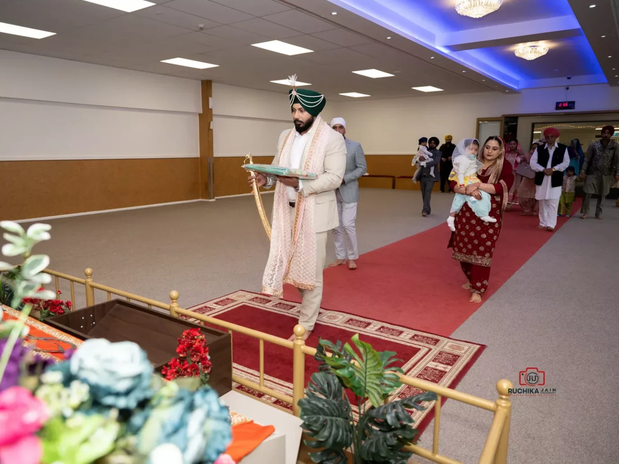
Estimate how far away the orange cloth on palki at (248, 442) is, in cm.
114.8
